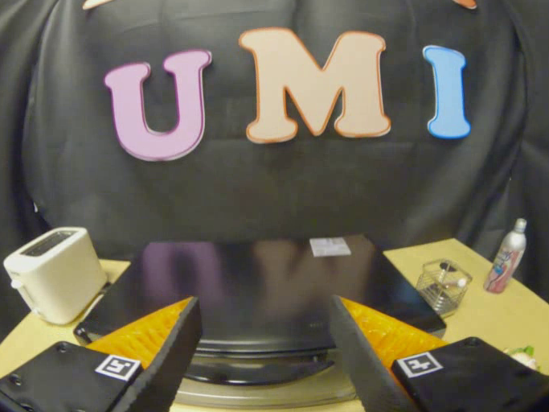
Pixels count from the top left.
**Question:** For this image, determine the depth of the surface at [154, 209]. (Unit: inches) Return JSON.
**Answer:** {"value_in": 24.8}

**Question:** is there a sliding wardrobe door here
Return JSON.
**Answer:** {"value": false}

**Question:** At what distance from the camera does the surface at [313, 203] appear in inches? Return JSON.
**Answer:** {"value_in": 25.6}

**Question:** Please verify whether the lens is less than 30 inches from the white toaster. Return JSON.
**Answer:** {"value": true}

